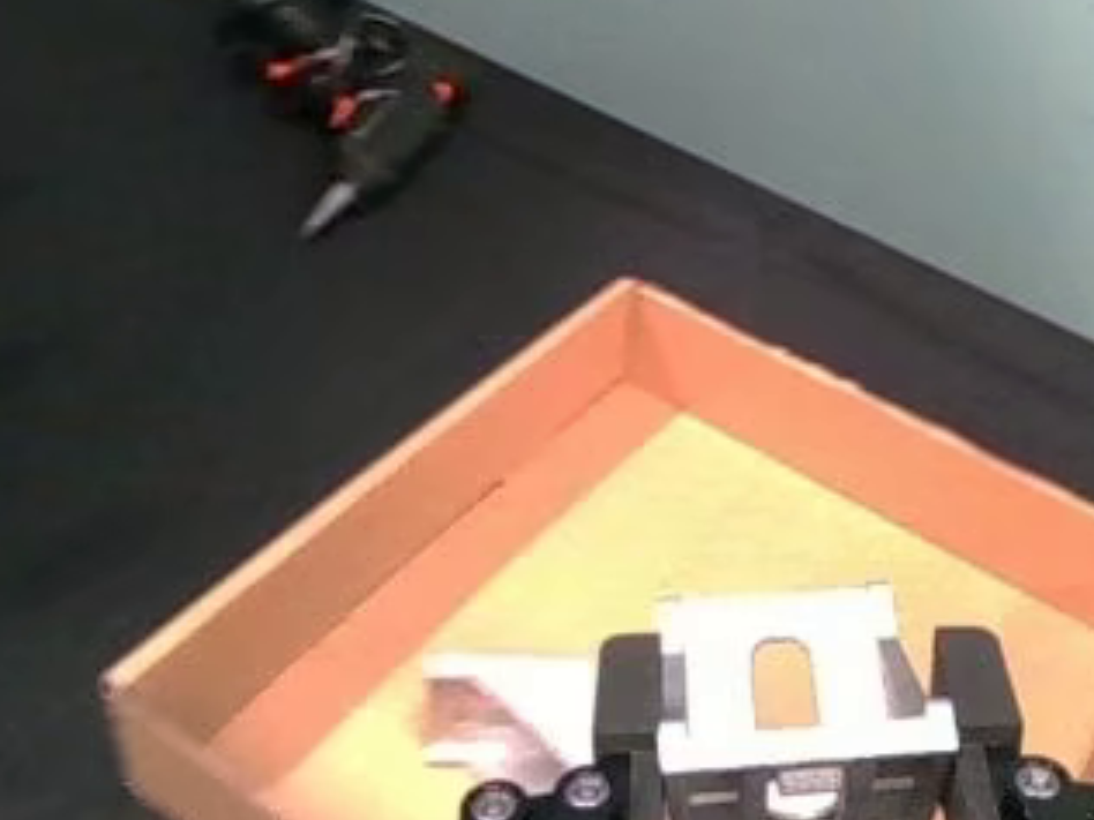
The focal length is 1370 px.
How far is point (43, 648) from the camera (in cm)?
34.6
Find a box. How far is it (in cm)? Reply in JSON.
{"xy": [649, 458], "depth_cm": 43.0}
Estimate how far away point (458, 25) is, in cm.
105.3
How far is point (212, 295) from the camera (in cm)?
47.1
